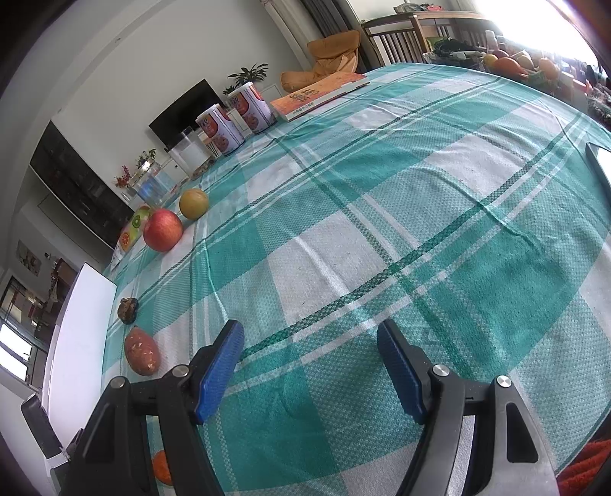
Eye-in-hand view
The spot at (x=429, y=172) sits 17.3cm from the camera.
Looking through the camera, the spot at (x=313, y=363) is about 13.1cm away.
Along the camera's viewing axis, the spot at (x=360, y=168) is 21.7cm out.
